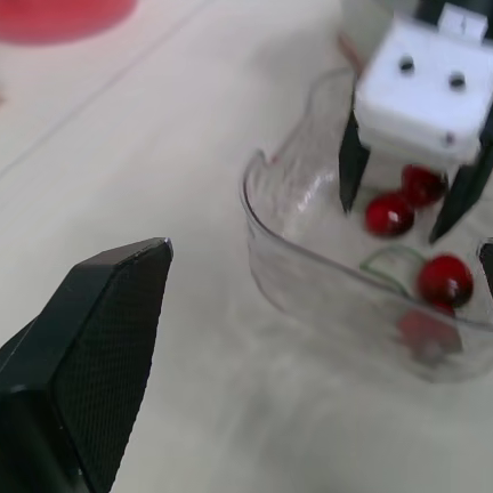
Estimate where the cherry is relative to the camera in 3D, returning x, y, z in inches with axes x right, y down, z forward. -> (2.4, -0.1, 10.5)
